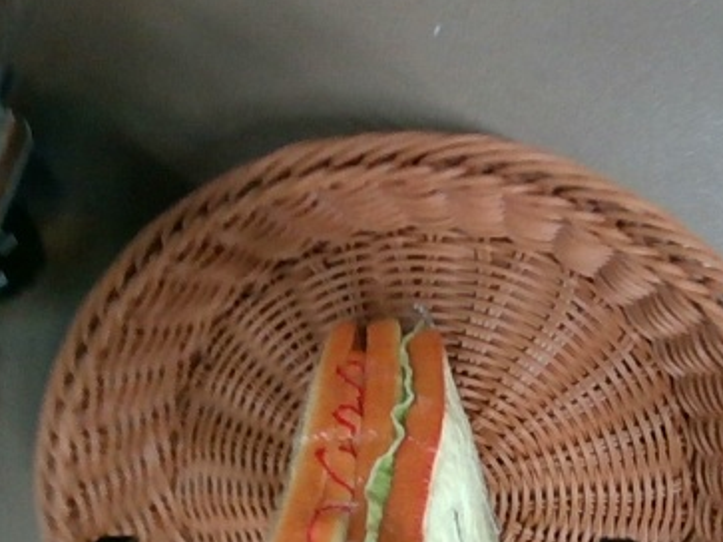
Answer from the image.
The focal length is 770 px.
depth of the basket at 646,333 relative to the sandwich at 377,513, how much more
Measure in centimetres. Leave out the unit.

5.7

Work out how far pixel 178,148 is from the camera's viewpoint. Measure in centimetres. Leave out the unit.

32.1

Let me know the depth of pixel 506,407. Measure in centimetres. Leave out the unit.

30.3

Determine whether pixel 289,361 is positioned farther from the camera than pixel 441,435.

Yes.

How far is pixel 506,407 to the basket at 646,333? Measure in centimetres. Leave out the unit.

6.1

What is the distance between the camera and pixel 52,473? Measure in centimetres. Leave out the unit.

29.9

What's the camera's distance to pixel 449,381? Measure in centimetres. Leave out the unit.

27.3

